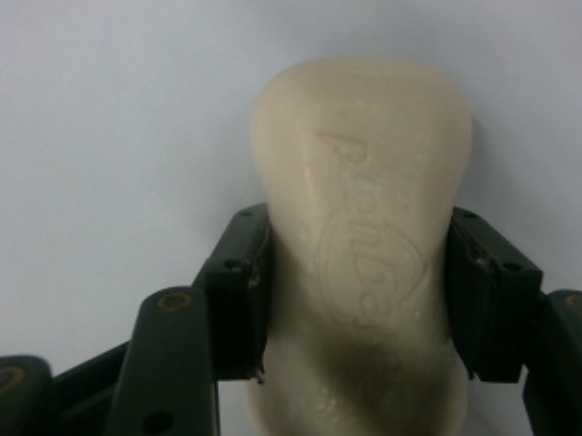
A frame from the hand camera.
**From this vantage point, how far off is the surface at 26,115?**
12.1cm

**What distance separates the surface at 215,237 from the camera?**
11.9cm

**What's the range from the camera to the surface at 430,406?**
7.0cm

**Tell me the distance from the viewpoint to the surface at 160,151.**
11.9cm

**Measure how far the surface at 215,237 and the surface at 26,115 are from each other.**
6.7cm

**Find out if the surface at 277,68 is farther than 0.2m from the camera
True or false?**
False

